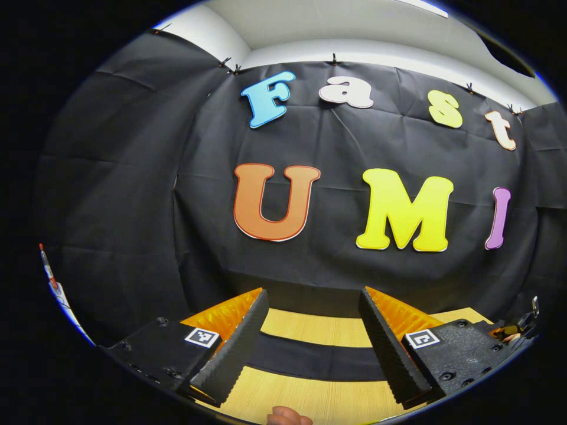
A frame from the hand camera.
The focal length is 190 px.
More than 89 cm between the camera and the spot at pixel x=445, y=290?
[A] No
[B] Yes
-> [A] No
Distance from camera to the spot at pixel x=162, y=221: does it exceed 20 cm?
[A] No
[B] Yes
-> [B] Yes
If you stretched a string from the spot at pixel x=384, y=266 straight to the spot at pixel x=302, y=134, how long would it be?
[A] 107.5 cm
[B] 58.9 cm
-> [B] 58.9 cm
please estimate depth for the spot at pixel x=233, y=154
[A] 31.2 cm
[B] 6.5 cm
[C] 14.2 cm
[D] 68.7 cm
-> [D] 68.7 cm
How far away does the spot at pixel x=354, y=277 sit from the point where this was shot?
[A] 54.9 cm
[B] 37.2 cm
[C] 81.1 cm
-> [A] 54.9 cm
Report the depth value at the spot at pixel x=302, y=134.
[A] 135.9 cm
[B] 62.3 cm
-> [B] 62.3 cm
